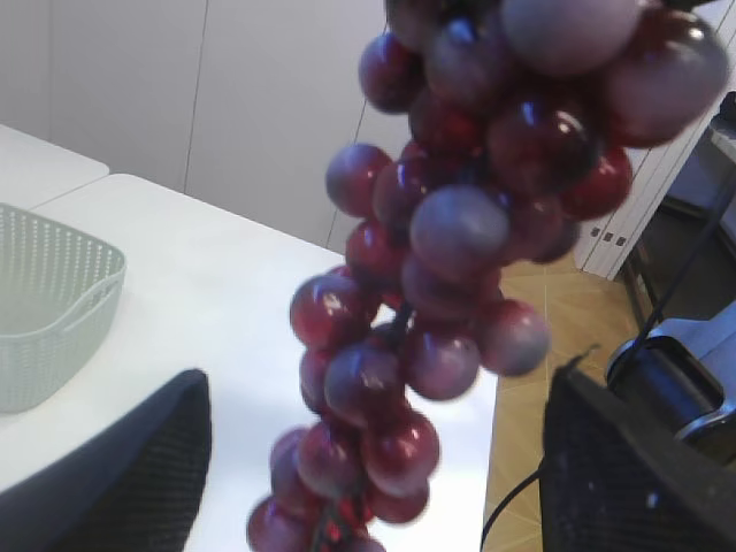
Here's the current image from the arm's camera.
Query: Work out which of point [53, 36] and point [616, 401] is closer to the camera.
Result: Point [616, 401].
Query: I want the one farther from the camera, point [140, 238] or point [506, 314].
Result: Point [140, 238].
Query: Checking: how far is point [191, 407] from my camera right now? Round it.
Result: 11 cm.
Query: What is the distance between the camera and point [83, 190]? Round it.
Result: 73 cm.
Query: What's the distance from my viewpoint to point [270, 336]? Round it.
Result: 59 cm.
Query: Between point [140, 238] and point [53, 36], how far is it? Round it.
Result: 106 cm.
